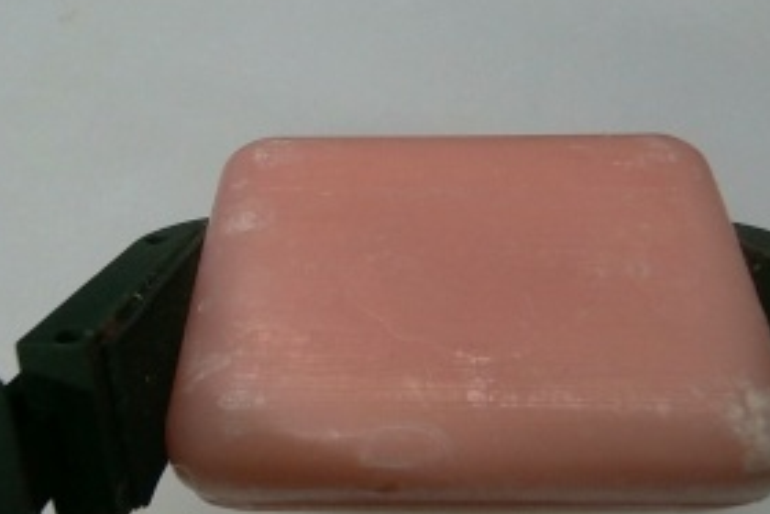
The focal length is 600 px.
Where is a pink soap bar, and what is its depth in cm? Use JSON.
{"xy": [479, 339], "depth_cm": 7.1}
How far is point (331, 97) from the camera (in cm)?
25.6
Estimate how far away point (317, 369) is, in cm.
6.9
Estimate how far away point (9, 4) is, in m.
0.30
